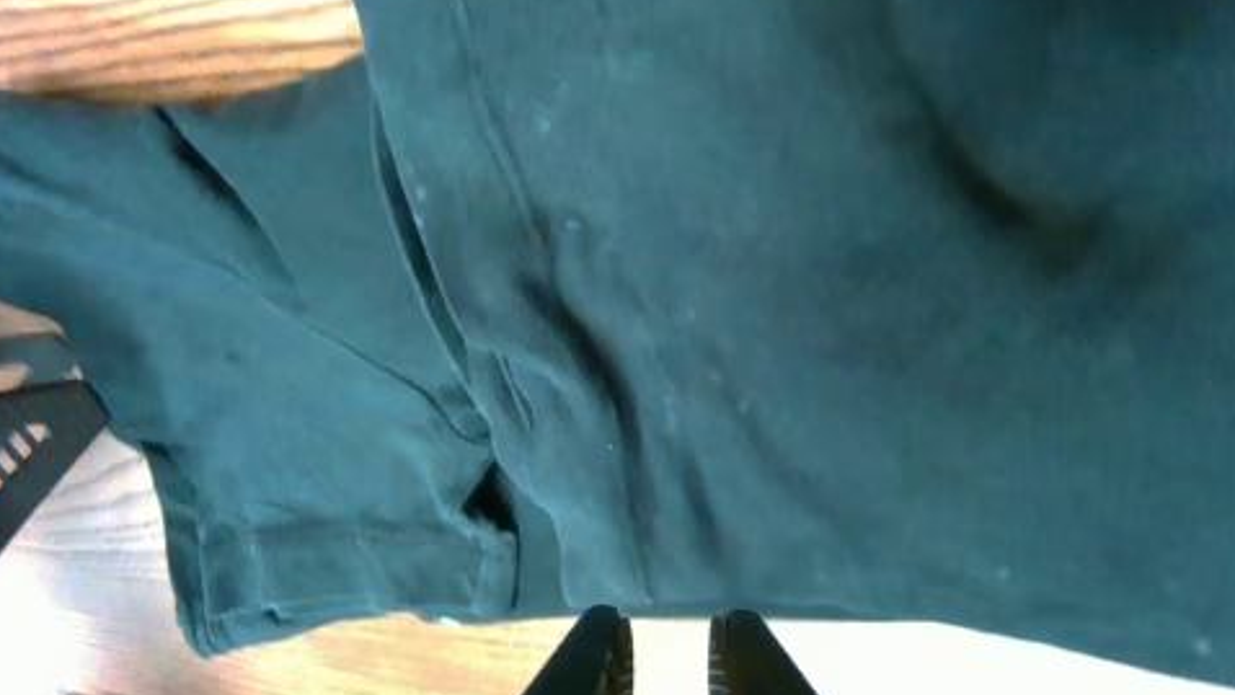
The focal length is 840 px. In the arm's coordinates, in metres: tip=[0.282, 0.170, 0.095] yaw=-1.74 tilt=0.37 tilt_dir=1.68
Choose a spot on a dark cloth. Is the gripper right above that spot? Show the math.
Dark cloth: pixel (825, 267)
Going straight down, the gripper lands at: (817, 327)
Gap right in the picture ≈ 0.000 m
Gap up in the picture ≈ 0.012 m
Picture right, in the arm's axes = (cos(yaw), sin(yaw)) = (cos(-1.74), sin(-1.74)) = (-0.168, -0.986)
Picture up, in the arm's axes = (-sin(yaw), cos(yaw)) = (0.986, -0.168)
Move = gap right · picture right + gap up · picture up = 0.000 · (-0.168, -0.986) + 0.012 · (0.986, -0.168) = (0.012, -0.002) m
Goal = tip + move = (0.282, 0.170) + (0.012, -0.002) = (0.294, 0.168) m
Length of the move = √(0.012² + (-0.002)²) = 0.012 m
Lined up (within 0.02 m)? 0.012 < 0.02, so yes
